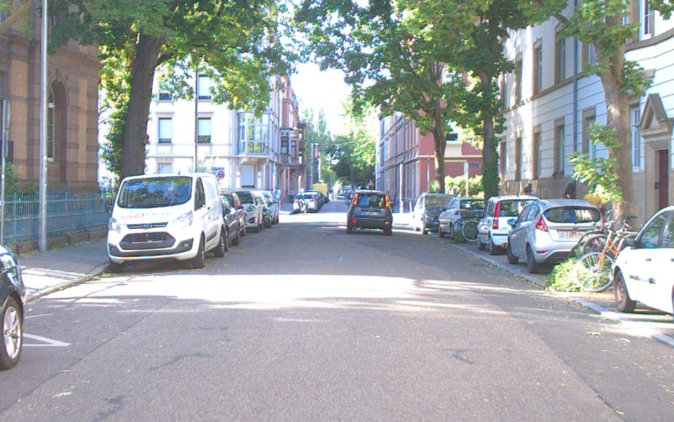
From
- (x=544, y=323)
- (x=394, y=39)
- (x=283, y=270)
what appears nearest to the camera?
(x=544, y=323)

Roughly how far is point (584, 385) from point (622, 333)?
144 inches

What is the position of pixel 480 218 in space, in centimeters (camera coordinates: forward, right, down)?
(3068, 451, 22)

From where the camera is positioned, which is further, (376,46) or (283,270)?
(376,46)

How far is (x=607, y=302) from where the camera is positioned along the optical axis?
1463 centimetres

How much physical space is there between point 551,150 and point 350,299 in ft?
76.5

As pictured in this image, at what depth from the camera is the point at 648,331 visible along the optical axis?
38.6 feet

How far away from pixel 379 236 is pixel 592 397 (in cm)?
2444

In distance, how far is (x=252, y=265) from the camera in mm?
20022

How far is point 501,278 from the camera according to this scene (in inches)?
724

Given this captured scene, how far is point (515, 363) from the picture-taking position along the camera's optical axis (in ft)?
28.9

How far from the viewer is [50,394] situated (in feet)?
24.1

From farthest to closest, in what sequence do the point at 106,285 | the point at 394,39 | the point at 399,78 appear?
the point at 399,78 > the point at 394,39 > the point at 106,285

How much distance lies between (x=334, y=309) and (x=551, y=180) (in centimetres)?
2419

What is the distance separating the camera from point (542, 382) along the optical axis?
26.4ft

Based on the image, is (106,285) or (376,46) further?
(376,46)

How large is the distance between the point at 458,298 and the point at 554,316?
181cm

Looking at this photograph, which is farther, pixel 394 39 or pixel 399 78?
pixel 399 78

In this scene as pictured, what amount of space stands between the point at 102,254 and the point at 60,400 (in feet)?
51.3

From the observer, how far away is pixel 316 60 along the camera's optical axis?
49806 mm

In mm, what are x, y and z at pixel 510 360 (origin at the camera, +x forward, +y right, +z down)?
(9055, 1606, 1313)

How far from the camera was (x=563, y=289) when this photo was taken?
1641cm

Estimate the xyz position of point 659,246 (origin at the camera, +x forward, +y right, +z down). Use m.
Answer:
(12.21, 4.01, 0.42)
